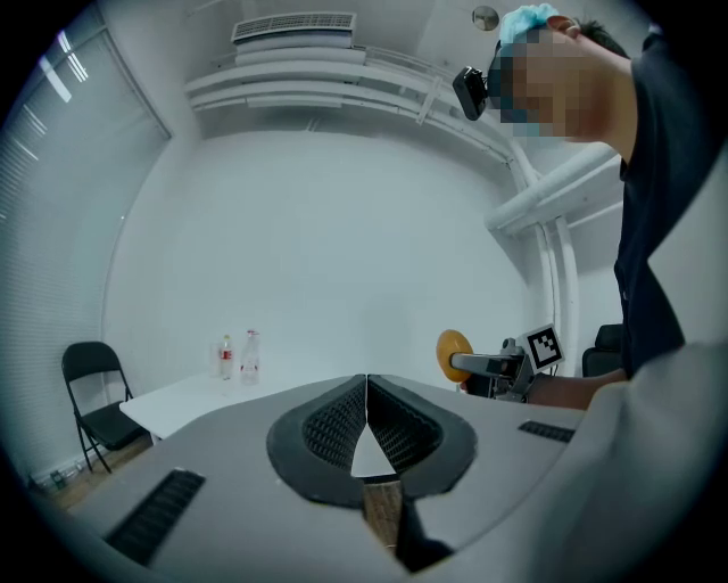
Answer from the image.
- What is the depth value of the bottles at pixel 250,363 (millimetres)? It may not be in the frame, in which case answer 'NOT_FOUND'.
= 784
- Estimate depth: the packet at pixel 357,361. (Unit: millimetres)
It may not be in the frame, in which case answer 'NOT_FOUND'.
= NOT_FOUND
